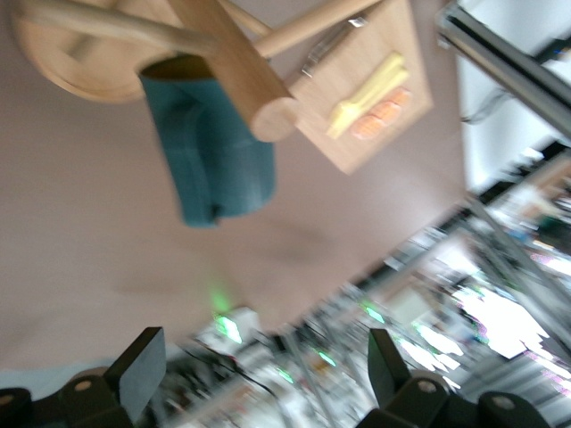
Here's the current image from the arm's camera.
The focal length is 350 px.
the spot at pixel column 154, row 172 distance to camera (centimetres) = 53.7
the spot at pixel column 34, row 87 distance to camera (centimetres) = 36.1
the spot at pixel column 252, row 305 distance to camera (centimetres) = 128.1
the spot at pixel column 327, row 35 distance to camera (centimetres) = 49.1
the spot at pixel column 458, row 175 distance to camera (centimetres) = 127.5
